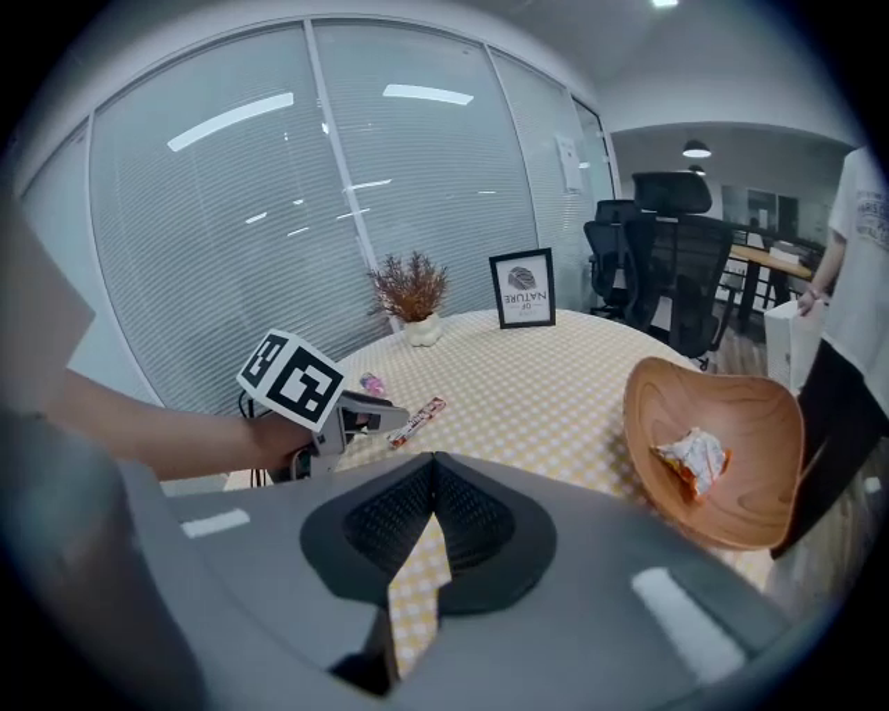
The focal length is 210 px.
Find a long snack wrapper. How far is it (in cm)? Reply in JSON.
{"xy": [396, 438], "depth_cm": 32.0}
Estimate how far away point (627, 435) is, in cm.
16.0
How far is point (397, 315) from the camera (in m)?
0.58
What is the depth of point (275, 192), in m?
0.52
